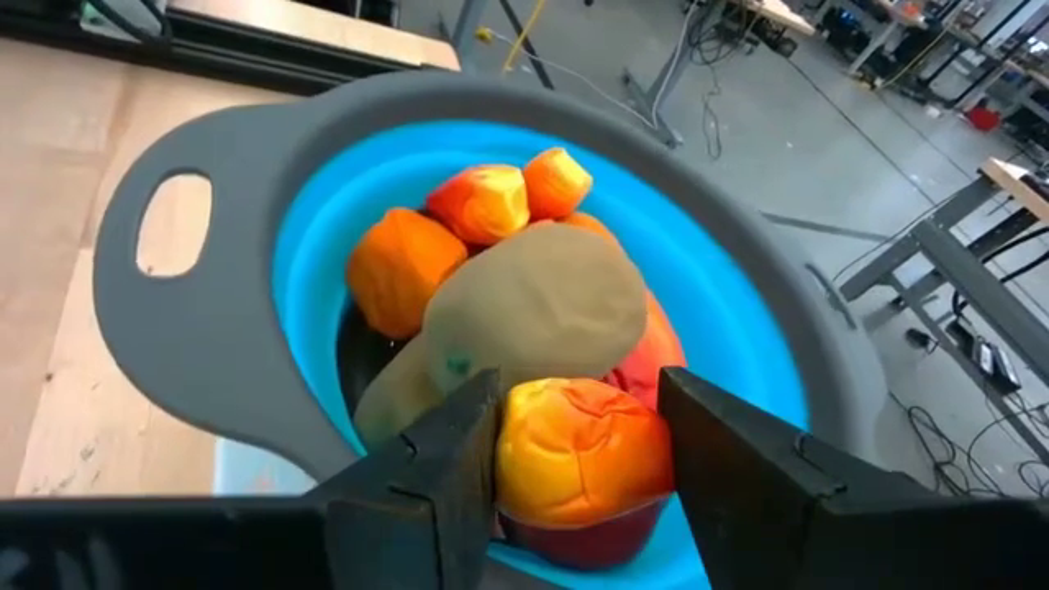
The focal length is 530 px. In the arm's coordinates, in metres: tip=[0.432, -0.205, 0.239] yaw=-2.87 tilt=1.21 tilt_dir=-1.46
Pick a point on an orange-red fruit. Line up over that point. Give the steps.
Orange-red fruit: pixel (584, 451)
Where the gripper would land: (547, 426)
Error right in the image ≈ -0.004 m
Error up in the image ≈ -0.020 m
Image right, in the arm's axes = (cos(yaw), sin(yaw)) = (cos(-2.87), sin(-2.87)) = (-0.963, -0.268)
Image up, in the arm's axes = (-sin(yaw), cos(yaw)) = (0.268, -0.963)
Move = error right * image right + error up * image up = -0.004 * (-0.963, -0.268) + (-0.020) * (0.268, -0.963) = (-0.002, 0.020) m
New position = tip + move = (0.432, -0.205) + (-0.002, 0.020) = (0.430, -0.185) m
Length of the move = sqrt((-0.002)^2 + 0.020^2) = 0.02010 m
Lined up to begin with (within 0.02 m)? 0.02010 >= 0.02, so no
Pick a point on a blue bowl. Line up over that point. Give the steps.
Blue bowl: pixel (213, 312)
Where the gripper would land: (547, 426)
Error right in the image ≈ -0.073 m
Error up in the image ≈ 0.007 m
Image right, in the arm's axes = (cos(yaw), sin(yaw)) = (cos(-2.87), sin(-2.87)) = (-0.963, -0.268)
Image up, in the arm's axes = (-sin(yaw), cos(yaw)) = (0.268, -0.963)
Move = error right * image right + error up * image up = -0.073 * (-0.963, -0.268) + 0.007 * (0.268, -0.963) = (0.072, 0.013) m
New position = tip + move = (0.432, -0.205) + (0.072, 0.013) = (0.504, -0.192) m
Length of the move = sqrt(0.072^2 + 0.013^2) = 0.073 m
Lined up to begin with (within 0.02 m)? 0.073 >= 0.02, so no
